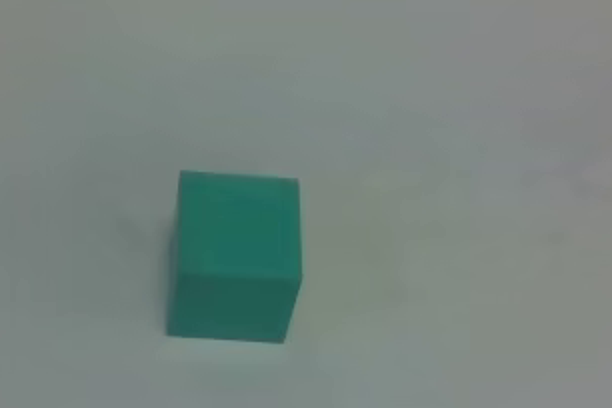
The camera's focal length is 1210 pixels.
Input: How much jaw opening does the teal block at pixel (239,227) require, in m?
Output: 0.039 m.
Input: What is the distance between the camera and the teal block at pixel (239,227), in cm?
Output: 37.8 cm.
